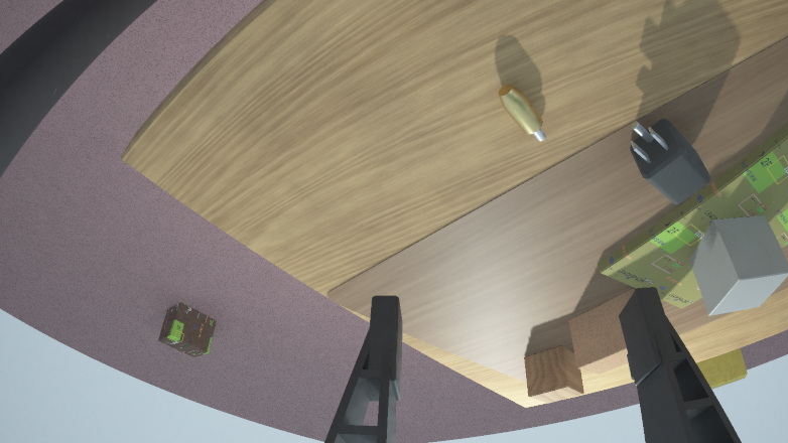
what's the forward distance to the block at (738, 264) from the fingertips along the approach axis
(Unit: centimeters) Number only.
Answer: 7.4
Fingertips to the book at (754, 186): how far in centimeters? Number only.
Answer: 23.5
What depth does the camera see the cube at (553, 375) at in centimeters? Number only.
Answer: 45.2
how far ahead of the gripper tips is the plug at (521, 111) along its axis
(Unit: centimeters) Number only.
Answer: 10.8
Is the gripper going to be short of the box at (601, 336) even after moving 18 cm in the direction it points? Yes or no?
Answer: no
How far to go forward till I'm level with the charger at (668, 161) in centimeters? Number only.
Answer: 9.1
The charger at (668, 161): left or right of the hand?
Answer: right
